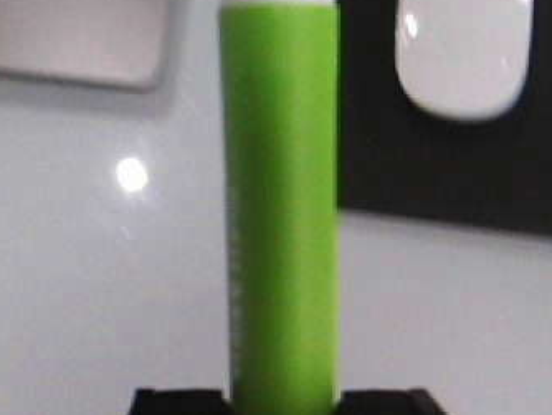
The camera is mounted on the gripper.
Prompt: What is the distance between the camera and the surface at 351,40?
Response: Approx. 387 mm

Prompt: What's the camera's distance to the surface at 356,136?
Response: Approx. 366 mm

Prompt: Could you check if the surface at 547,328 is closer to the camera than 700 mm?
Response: Yes

